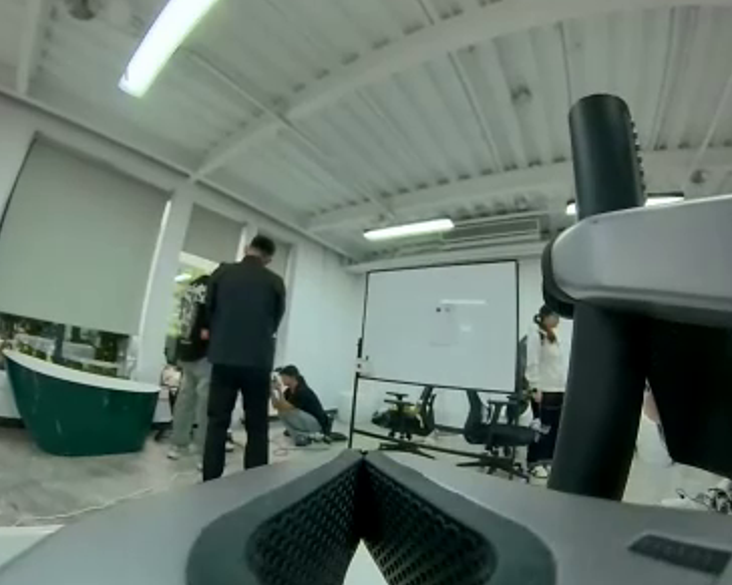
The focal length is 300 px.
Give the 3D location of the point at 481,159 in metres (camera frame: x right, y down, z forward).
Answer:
(1.093, -1.261, 2.671)

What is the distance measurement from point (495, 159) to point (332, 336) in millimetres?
3388

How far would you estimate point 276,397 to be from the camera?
9.878ft

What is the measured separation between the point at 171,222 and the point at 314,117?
6.149ft

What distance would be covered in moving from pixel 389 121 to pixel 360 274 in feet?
10.14

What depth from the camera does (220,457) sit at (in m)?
1.54

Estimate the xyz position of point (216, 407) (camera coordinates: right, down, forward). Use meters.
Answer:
(-0.868, 0.663, 1.578)

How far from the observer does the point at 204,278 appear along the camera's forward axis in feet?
7.13

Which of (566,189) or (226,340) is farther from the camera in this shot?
(566,189)

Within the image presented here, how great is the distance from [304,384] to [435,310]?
171.4 centimetres

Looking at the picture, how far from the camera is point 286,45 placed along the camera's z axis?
64.78 inches

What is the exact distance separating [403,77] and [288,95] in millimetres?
882

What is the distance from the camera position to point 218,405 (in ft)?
5.20

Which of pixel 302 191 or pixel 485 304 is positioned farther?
pixel 302 191

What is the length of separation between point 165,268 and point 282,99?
2.05 m

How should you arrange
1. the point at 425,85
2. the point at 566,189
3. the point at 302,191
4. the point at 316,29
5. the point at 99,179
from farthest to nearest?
the point at 302,191 → the point at 566,189 → the point at 99,179 → the point at 425,85 → the point at 316,29

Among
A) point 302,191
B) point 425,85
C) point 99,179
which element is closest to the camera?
point 425,85

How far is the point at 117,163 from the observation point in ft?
7.82

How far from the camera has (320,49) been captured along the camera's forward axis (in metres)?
1.69

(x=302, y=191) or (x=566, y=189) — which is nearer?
(x=566, y=189)

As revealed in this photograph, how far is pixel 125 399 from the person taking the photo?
70.90 inches

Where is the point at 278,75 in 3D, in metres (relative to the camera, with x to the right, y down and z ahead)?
(-0.619, -1.582, 1.897)

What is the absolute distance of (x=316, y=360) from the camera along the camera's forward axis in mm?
4459
